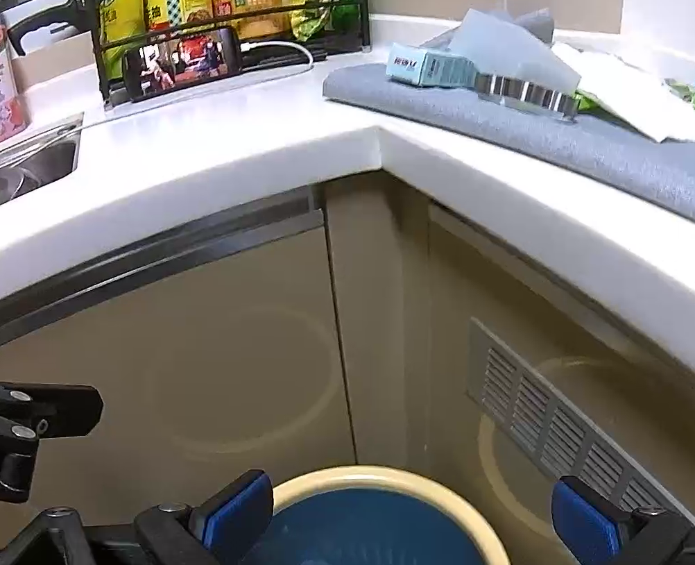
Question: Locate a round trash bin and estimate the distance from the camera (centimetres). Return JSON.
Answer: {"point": [391, 479], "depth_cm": 50.0}

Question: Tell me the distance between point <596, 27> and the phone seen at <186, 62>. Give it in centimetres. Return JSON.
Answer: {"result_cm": 55.5}

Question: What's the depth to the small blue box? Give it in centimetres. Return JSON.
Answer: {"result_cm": 38.1}

